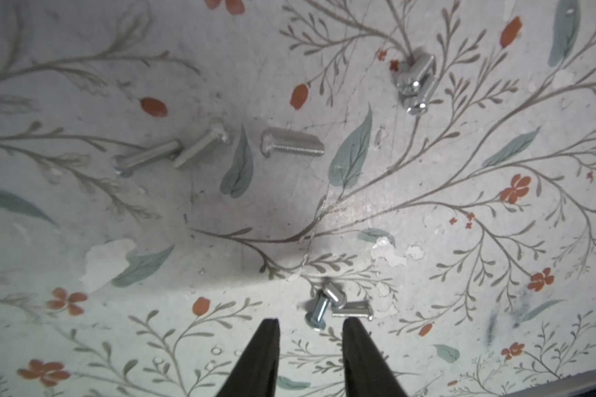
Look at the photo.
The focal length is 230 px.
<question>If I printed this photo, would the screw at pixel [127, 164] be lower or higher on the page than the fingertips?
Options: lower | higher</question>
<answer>higher</answer>
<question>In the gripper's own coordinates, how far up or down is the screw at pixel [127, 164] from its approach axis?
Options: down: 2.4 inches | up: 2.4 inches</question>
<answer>up: 2.4 inches</answer>
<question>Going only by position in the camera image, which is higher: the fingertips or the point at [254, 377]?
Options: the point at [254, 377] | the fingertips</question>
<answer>the fingertips</answer>
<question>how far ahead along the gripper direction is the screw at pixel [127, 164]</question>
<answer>0.7 inches</answer>
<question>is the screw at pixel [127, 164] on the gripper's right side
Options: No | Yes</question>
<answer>No</answer>
